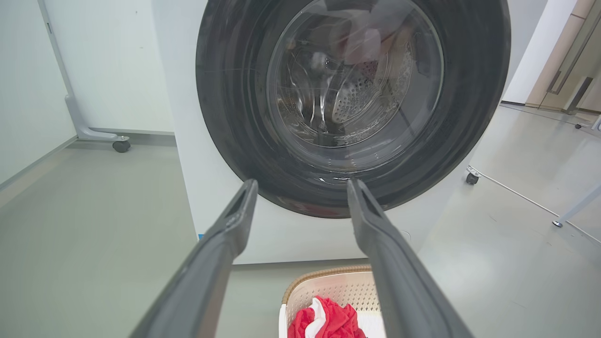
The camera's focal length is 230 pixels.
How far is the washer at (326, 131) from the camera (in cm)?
41.2
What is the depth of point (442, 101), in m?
0.402
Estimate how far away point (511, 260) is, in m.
0.784
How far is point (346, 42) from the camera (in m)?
0.375
